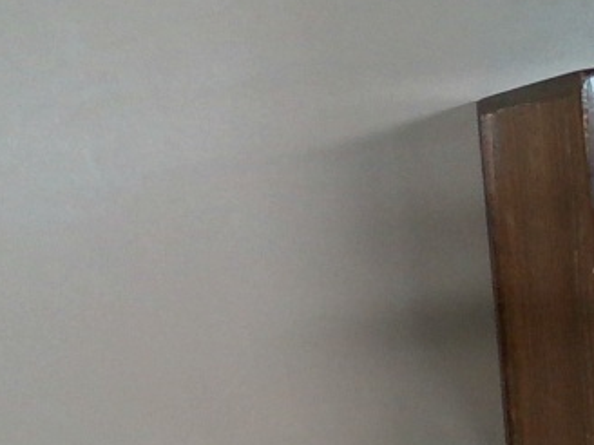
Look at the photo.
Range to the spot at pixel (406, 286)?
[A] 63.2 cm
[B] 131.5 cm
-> A
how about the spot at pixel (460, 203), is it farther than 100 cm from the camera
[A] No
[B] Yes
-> A
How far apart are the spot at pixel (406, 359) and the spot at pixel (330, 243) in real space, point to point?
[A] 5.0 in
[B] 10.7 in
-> A
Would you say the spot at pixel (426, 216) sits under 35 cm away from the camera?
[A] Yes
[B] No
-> B
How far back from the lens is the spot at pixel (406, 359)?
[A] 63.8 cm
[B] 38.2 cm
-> A
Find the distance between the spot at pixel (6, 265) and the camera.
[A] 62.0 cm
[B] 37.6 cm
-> A
